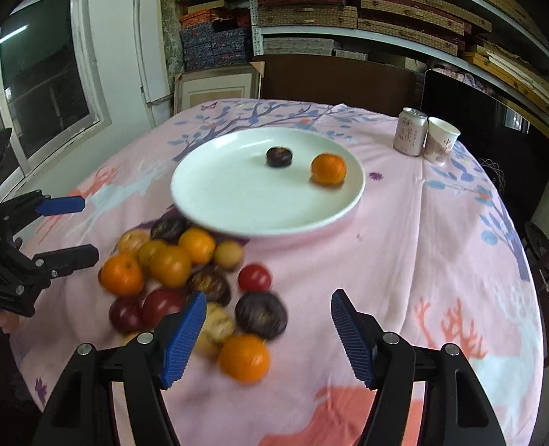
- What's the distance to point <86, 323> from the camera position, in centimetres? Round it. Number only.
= 16
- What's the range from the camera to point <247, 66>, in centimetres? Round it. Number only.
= 107
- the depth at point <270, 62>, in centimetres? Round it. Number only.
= 105
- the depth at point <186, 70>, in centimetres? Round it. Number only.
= 131
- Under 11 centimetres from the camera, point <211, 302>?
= No
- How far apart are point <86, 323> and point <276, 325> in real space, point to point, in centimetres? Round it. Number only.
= 20
